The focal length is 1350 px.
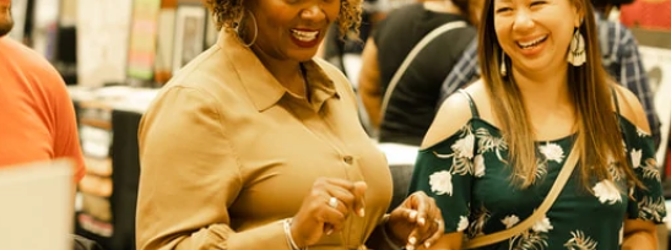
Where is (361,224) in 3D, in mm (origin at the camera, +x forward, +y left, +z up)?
(2320, -43, -171)

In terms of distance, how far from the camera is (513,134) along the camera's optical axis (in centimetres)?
259

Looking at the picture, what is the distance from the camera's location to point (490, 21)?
2.73 m

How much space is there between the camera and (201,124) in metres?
2.13

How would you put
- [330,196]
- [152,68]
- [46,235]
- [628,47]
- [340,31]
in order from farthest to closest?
[152,68] → [628,47] → [340,31] → [330,196] → [46,235]

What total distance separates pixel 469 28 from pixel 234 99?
7.36ft

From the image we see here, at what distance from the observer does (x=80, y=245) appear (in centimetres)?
231

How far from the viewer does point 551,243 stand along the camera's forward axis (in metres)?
2.59

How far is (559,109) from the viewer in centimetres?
269

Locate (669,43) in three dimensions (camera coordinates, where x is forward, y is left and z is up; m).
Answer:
(4.45, -1.07, 0.26)

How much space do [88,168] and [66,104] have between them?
168 inches

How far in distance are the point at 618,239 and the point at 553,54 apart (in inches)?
15.1

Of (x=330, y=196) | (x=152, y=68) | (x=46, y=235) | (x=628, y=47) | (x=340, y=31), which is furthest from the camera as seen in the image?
(x=152, y=68)

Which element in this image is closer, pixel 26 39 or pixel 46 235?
pixel 46 235

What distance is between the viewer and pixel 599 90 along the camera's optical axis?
2686 millimetres

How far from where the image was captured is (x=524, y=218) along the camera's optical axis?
258cm

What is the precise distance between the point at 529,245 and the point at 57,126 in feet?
3.01

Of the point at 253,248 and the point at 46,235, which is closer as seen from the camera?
the point at 46,235

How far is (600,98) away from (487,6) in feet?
0.94

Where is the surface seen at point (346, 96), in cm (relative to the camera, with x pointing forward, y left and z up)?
(246, -2, 5)

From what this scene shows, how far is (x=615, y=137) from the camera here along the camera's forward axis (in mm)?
2673

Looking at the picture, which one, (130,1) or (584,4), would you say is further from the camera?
(130,1)

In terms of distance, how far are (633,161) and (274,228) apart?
931 millimetres
